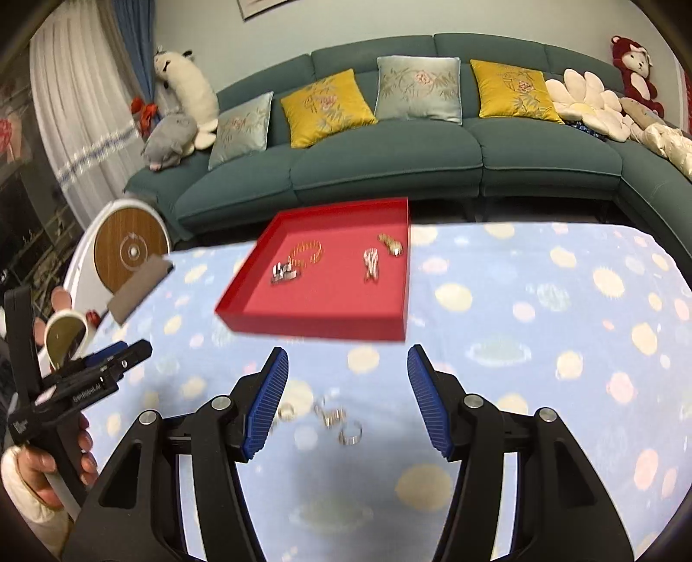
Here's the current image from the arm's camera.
<question>Between the spot at pixel (360, 329) and the spot at pixel (319, 144), how much farther out is the latter in millimetres? No need to be exact. Leave out the unit.</question>
<answer>753</answer>
<question>Has the spot at pixel (487, 138) got more than 500mm of space between it and the camera? Return a boolean.</question>
<answer>True</answer>
<question>What is the distance between the camera and the red tray seen at (311, 322) in millimetres? No need to be exact. Leave out the unit.</question>
<answer>280</answer>
